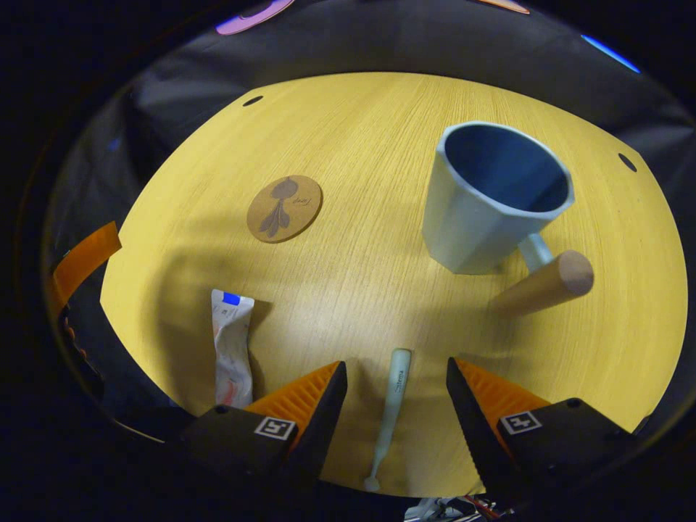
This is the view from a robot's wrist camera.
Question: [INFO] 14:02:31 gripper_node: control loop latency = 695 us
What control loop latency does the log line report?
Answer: 695 us

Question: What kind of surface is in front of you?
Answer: a light wooden tabletop

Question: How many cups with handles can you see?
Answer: There is one cup with a handle.

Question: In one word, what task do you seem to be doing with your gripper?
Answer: Grasping

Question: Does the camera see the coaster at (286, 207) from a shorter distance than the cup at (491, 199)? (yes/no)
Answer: No

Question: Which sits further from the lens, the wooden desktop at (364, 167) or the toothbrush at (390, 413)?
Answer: The wooden desktop

